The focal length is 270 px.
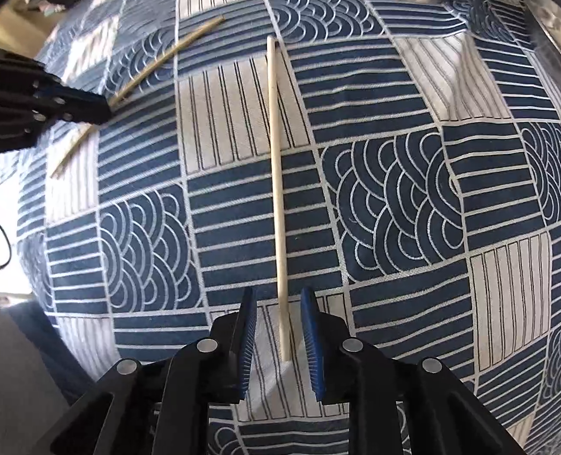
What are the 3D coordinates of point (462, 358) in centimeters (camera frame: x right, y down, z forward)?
(13.0, 9.3, 13.9)

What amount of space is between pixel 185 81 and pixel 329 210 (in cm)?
14.8

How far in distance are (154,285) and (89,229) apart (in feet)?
0.269

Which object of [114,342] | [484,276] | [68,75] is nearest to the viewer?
[484,276]

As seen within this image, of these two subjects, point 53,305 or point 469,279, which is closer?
point 469,279

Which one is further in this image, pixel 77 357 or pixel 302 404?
pixel 77 357

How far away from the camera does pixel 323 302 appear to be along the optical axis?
15.4 cm

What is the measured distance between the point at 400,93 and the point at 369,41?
5.2cm

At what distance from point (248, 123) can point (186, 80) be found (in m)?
0.070

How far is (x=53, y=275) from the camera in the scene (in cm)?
18.3

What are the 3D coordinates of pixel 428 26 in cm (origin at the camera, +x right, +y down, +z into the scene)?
(13.0, -17.4, 15.4)

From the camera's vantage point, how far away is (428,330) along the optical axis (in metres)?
0.144

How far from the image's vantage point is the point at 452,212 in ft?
0.483

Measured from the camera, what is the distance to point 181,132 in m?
0.173

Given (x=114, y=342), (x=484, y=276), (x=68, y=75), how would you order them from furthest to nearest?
(x=68, y=75) → (x=114, y=342) → (x=484, y=276)

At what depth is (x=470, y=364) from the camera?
5.41 inches

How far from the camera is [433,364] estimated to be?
63 mm

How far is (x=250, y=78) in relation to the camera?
0.555 feet

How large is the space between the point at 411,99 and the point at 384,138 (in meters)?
0.041

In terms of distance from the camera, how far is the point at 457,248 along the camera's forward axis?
5.73 inches

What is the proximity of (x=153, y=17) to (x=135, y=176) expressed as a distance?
185 mm

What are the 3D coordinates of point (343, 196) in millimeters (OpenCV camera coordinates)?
(38, -19, 157)

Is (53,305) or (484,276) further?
(53,305)
